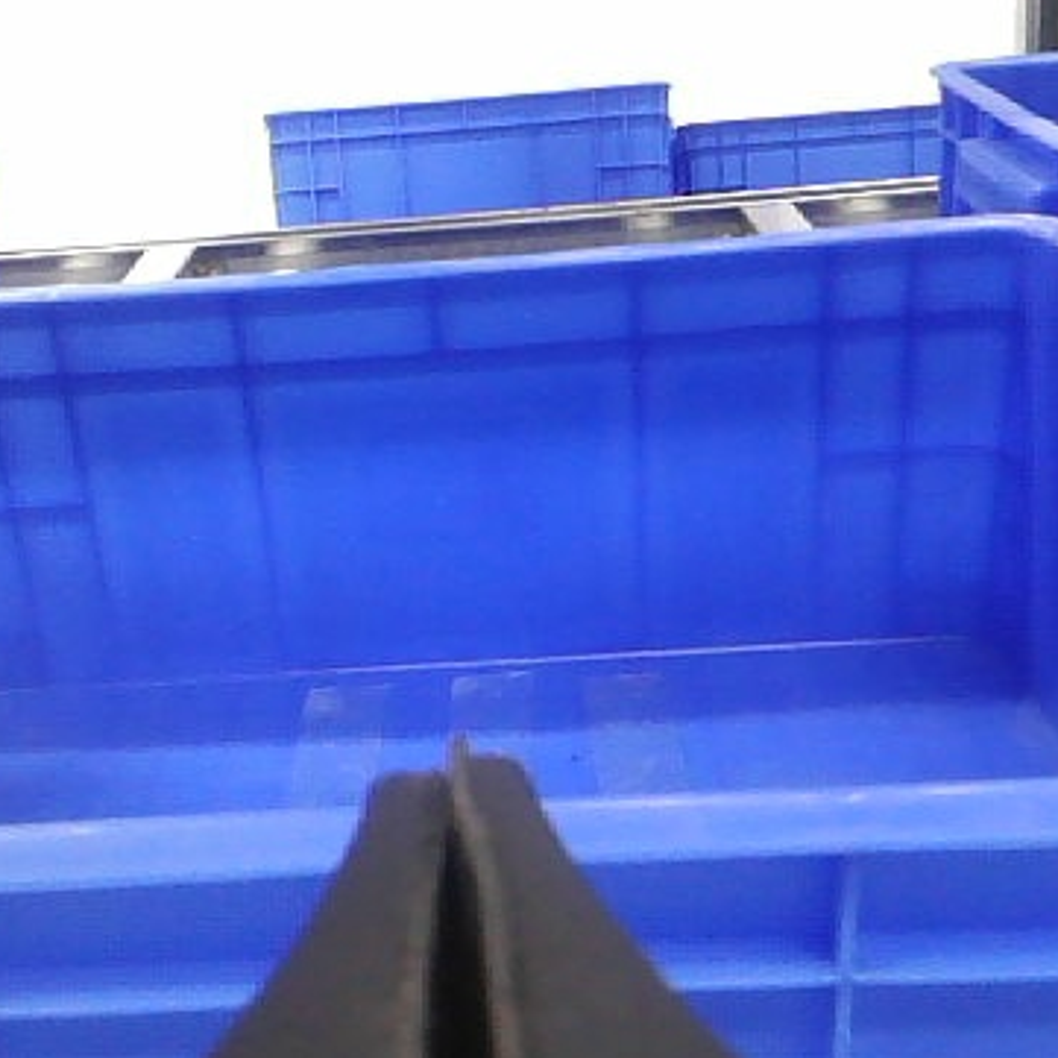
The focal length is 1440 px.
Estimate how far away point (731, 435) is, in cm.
51.5
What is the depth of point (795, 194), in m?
1.192
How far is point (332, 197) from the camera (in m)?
1.560
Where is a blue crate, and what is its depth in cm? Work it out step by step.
Pixel: (596, 145)
Edges: (274, 170), (668, 139)
Span in the image = sqrt((668 - 274)**2 + (170 - 139)**2) = 395 px
Actual span ~ 42.7 cm
Depth = focal length * actual span / span in the image = 1440 * 42.7 / 395 = 155.7 cm
